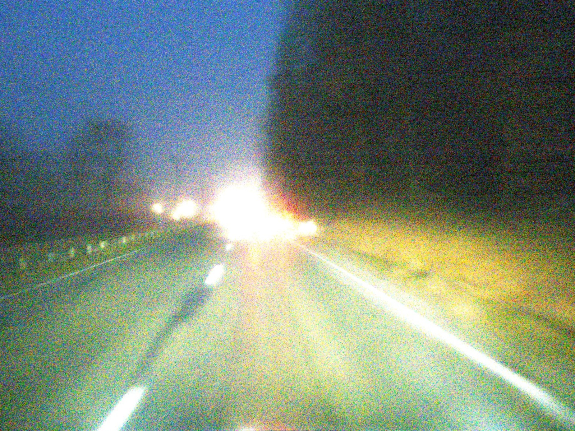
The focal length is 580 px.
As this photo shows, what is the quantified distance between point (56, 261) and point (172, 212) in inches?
1775

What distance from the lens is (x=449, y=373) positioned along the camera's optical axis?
249 inches

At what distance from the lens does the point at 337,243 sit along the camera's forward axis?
28799 millimetres

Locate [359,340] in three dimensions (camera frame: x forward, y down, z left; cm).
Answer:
(750, 153, -92)

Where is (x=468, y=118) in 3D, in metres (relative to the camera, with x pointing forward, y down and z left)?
(19.31, -3.07, -6.00)

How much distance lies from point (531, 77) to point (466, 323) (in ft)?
32.0

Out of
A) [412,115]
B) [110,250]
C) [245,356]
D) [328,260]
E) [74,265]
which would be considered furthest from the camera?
[412,115]

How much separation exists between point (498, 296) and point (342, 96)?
18078 mm

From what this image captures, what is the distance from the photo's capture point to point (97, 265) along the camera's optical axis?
59.7 ft

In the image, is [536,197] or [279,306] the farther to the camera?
[536,197]

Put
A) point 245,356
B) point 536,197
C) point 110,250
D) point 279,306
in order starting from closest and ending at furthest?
1. point 245,356
2. point 279,306
3. point 536,197
4. point 110,250

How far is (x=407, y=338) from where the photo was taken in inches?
305

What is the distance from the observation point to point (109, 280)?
13452mm

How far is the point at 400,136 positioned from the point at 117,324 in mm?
20159

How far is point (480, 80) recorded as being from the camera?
16.9 m

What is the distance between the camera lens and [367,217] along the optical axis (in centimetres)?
3293

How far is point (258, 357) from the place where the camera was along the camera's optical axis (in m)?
6.66

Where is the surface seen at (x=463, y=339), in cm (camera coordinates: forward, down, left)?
(762, 154, -230)

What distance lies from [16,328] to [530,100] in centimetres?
1377

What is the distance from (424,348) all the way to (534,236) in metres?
7.21

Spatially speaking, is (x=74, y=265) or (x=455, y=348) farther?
(x=74, y=265)

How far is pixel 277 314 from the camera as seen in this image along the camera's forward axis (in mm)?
9362

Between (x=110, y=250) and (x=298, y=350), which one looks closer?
(x=298, y=350)
